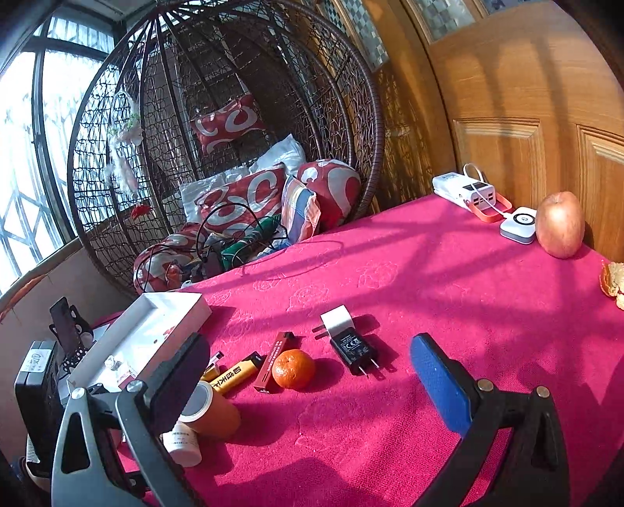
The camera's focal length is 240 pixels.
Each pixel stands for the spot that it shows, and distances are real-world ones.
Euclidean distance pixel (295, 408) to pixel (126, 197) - 949mm
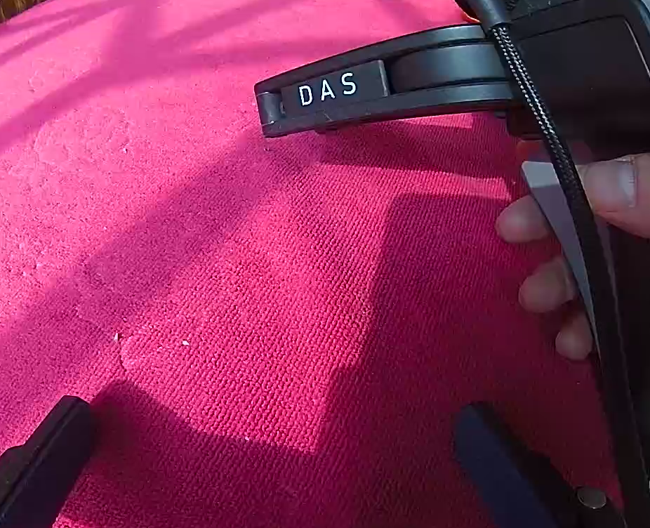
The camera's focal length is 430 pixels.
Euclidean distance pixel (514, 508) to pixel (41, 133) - 244mm
